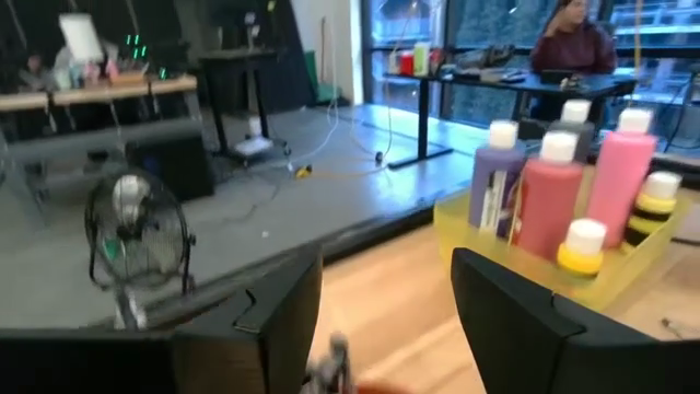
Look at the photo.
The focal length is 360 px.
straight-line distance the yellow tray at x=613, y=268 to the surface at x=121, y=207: 1.79 metres
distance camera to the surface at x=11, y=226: 2.37 metres
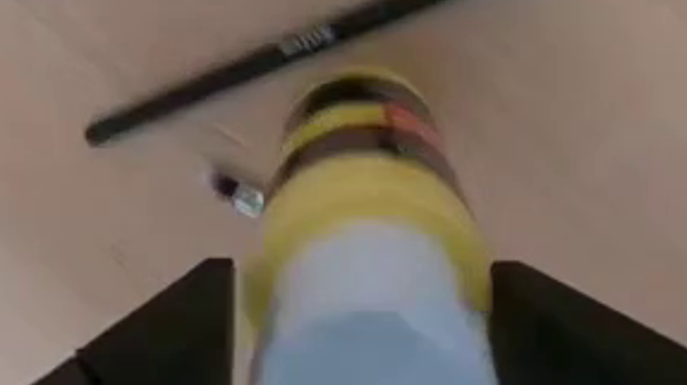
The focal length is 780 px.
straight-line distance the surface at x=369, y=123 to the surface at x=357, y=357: 0.05 metres
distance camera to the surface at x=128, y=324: 0.08 metres
